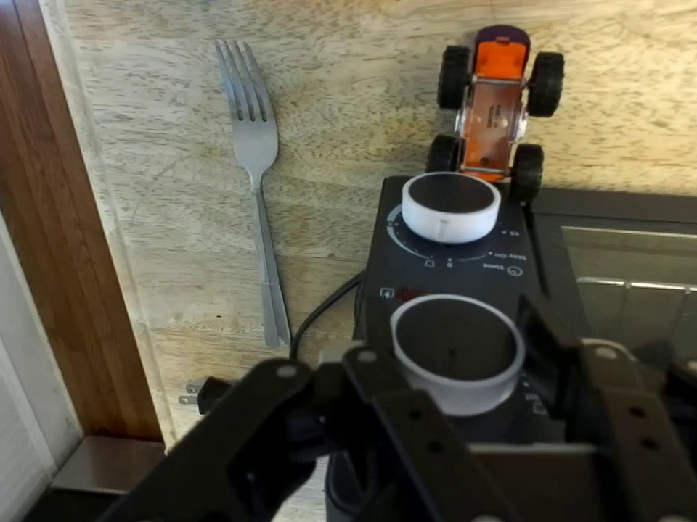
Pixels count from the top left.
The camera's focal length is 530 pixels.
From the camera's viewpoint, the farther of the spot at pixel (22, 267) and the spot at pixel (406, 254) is the spot at pixel (22, 267).
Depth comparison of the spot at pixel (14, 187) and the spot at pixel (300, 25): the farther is the spot at pixel (14, 187).
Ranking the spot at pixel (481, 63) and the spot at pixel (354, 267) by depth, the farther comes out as the spot at pixel (354, 267).
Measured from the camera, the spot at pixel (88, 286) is 159.1 cm away.
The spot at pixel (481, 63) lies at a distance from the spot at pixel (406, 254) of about 10.1 cm.
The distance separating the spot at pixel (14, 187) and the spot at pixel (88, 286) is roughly 33.2 cm.
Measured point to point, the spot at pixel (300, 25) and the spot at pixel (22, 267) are 162.5 cm apart.
